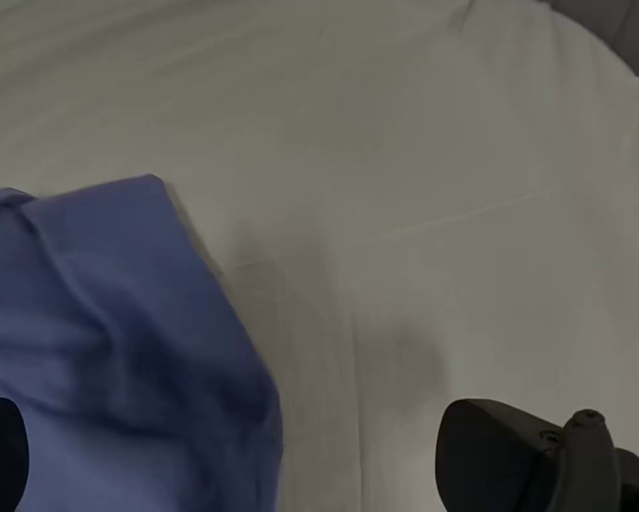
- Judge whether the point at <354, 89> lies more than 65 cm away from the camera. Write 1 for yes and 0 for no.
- 0
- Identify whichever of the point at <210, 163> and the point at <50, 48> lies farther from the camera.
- The point at <50, 48>
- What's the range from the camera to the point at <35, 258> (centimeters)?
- 14.8 cm
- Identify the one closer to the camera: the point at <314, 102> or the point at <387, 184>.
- The point at <387, 184>
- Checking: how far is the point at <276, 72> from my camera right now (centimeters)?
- 26.2 cm
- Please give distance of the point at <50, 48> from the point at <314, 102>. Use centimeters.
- 27.7 cm
